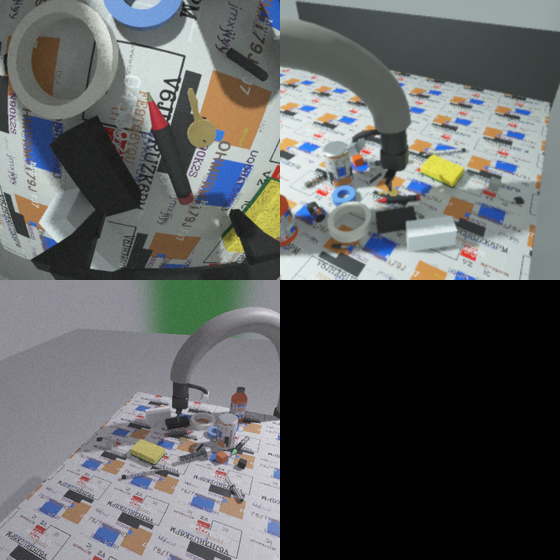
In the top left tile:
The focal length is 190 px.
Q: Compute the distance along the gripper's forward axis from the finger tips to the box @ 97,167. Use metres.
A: Around 0.057 metres.
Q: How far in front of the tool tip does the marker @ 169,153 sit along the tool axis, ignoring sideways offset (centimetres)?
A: Around 6.8 centimetres.
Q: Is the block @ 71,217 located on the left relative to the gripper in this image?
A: Yes.
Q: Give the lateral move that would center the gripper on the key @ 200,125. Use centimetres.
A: 3.2 centimetres right.
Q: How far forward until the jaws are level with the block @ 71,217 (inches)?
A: Around 1.6 inches.
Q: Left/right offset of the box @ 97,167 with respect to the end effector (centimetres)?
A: 5.7 centimetres left.
